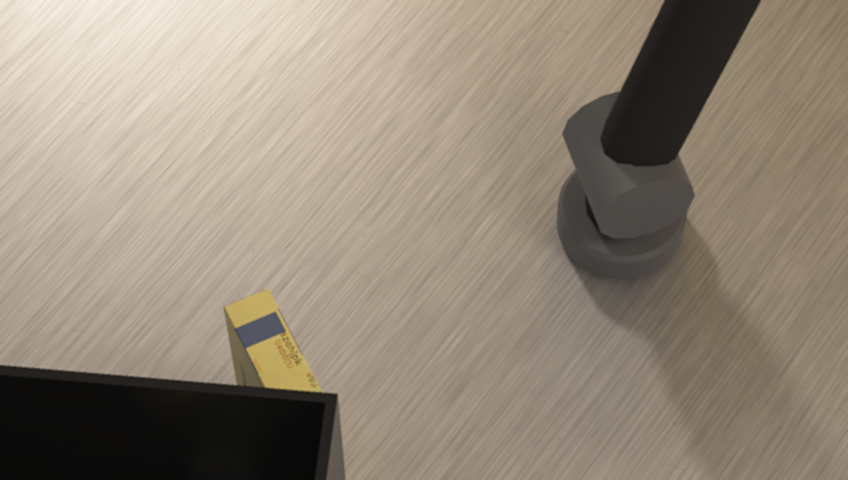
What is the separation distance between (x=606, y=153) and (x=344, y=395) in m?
0.295

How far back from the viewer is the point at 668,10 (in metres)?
1.701

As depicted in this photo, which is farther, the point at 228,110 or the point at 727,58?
the point at 228,110

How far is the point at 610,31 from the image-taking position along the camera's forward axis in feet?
6.755

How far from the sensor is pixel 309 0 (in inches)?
81.91

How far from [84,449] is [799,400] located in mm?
587

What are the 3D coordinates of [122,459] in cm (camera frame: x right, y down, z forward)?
(-23.2, 16.9, 173.6)

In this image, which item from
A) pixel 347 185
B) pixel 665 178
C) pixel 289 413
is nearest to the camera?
pixel 289 413

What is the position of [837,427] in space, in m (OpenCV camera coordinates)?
(0.339, 0.154, 1.849)

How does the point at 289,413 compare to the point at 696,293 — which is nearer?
the point at 289,413

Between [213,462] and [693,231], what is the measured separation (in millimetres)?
486

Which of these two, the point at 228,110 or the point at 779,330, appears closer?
the point at 779,330

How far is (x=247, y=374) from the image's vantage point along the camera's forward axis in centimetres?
173.7

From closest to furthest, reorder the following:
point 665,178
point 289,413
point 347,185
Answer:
point 289,413, point 665,178, point 347,185

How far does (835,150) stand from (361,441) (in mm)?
502

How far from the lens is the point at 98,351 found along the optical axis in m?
1.892

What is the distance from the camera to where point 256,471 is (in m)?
1.730

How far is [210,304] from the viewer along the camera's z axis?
6.280 ft

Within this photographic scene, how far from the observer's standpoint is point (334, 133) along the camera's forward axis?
2004 millimetres

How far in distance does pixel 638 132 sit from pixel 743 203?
211 mm

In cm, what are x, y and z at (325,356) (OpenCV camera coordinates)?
(-8.2, 9.8, 188.7)

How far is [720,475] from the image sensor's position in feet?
5.995

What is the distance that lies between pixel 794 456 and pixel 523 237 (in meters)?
0.301
